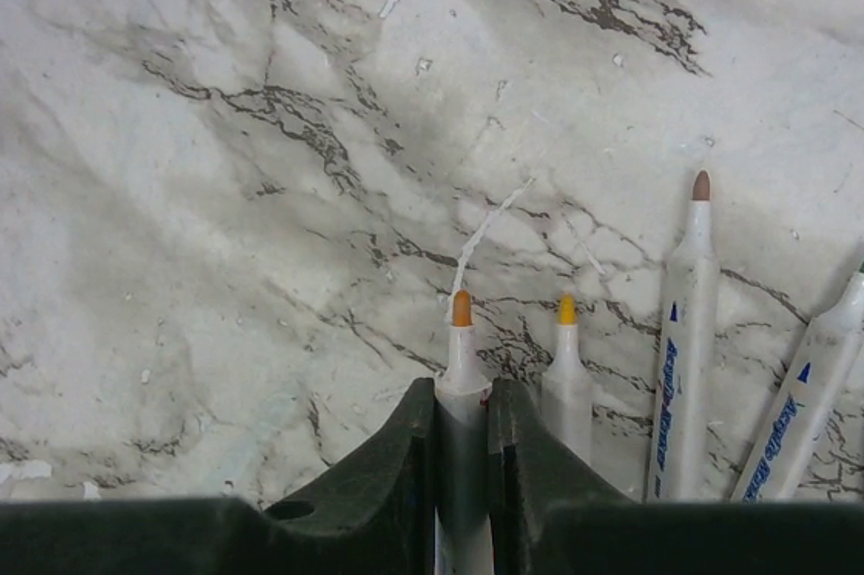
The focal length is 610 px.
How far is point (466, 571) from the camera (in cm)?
12.5
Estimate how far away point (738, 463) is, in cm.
15.7
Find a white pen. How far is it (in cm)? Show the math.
Pixel: (690, 275)
Endpoints: (661, 335), (712, 339)
Apparent span = sqrt((712 - 661)**2 + (339 - 335)**2) = 51 px
Actual span ~ 1.2 cm
Depth = focal length * actual span / apparent span = 610 * 1.2 / 51 = 14.4 cm
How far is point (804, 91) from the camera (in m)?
0.142
